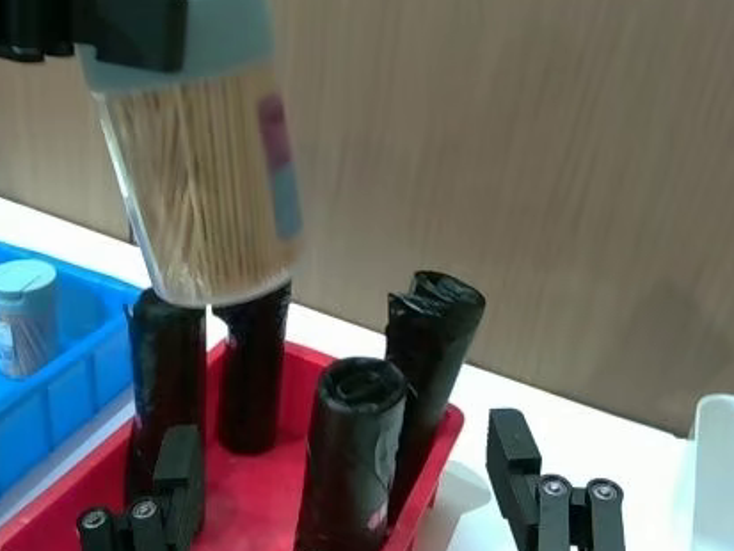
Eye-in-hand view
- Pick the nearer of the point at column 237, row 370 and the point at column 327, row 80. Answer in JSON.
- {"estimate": "point at column 237, row 370"}
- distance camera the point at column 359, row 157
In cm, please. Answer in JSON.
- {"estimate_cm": 61}
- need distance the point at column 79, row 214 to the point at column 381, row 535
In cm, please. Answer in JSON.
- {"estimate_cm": 57}
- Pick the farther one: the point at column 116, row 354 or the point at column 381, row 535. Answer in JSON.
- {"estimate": "point at column 116, row 354"}
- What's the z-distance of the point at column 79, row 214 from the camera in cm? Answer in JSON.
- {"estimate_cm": 78}
